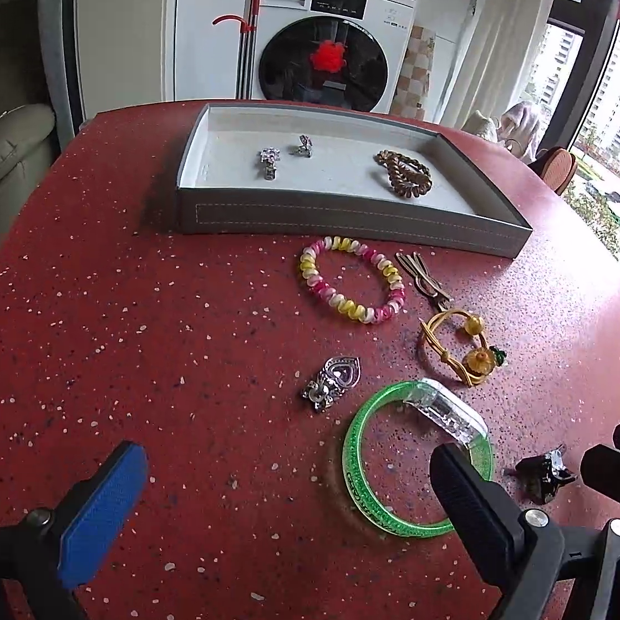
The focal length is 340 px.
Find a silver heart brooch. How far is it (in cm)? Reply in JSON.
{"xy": [331, 381], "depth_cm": 16.0}
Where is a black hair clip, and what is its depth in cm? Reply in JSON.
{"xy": [542, 472], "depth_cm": 13.5}
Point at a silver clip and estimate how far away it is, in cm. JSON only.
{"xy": [269, 162], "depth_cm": 27.0}
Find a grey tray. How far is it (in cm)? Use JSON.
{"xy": [340, 220], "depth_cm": 21.9}
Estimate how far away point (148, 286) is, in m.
0.189
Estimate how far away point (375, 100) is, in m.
1.082
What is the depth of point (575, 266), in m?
0.284
